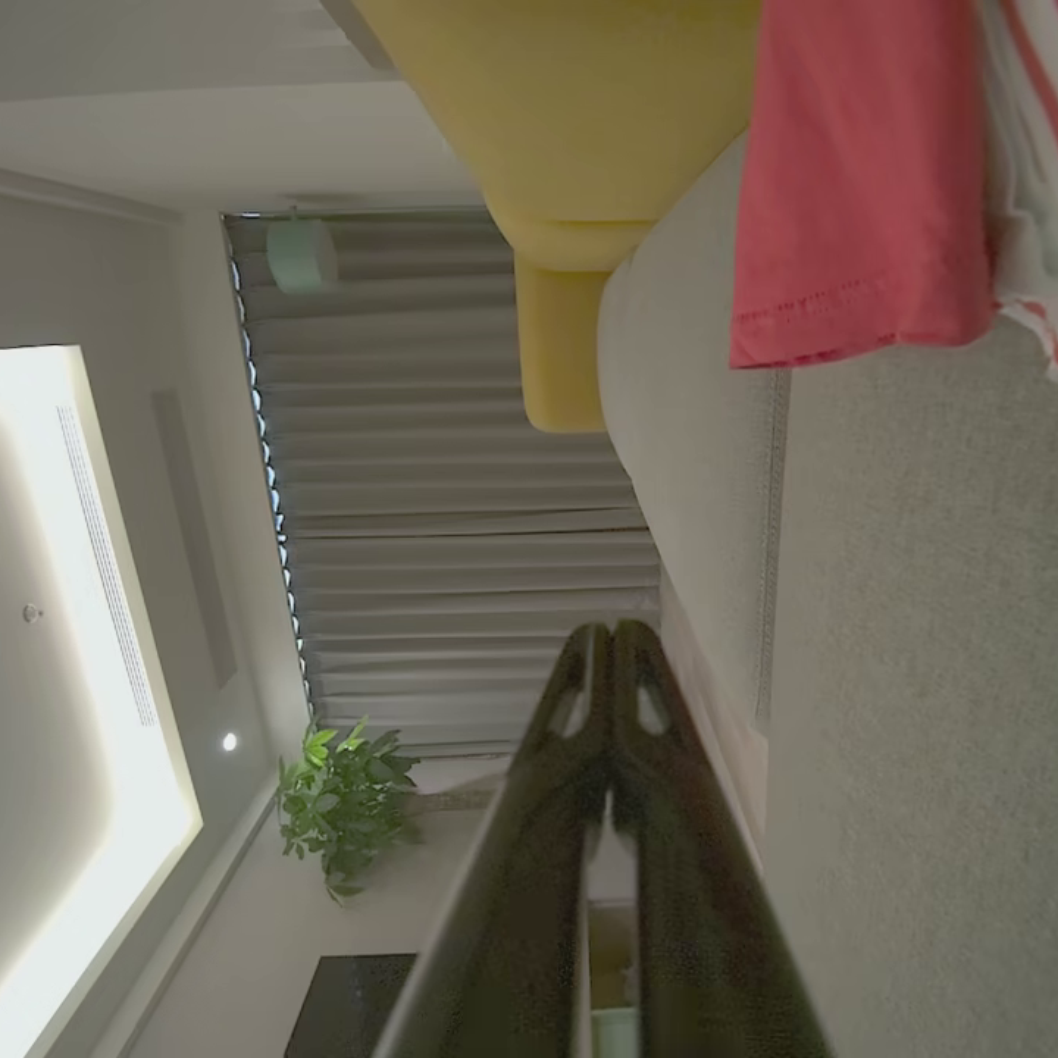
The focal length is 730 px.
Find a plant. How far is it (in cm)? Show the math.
Pixel: (346, 788)
Edges: (344, 737), (351, 896)
Apparent span = sqrt((351 - 344)^2 + (896 - 737)^2) = 159 px
True span: about 73.2 cm
Depth = focal length * true span / apparent span = 730 * 73.2 / 159 = 336.1 cm
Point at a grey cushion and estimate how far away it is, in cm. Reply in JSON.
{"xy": [692, 413], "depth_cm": 72.4}
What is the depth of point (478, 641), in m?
4.049
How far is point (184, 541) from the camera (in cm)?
338.4
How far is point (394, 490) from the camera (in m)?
3.744
